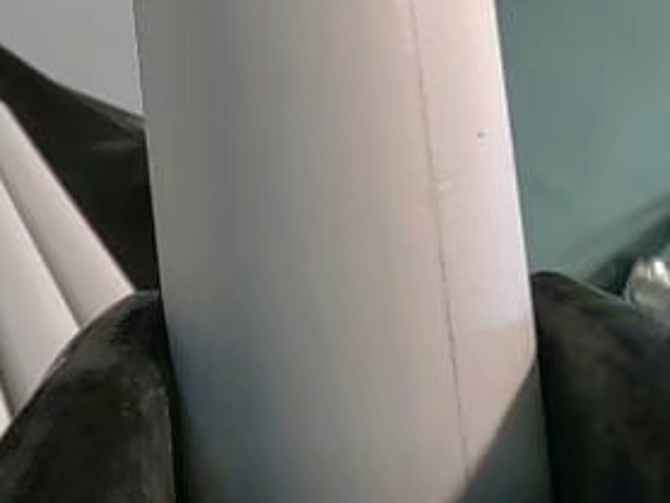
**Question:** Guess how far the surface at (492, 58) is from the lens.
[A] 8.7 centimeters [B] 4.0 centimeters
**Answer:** [A]

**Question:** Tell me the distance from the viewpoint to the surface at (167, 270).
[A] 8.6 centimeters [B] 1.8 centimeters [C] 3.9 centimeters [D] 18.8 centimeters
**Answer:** [A]

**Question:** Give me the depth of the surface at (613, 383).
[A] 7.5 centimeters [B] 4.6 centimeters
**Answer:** [A]

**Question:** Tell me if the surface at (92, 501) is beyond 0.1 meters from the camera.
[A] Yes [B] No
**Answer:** [B]

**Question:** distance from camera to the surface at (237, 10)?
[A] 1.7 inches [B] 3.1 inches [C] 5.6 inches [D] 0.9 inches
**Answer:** [B]

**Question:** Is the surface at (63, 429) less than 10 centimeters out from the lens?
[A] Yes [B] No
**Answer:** [A]

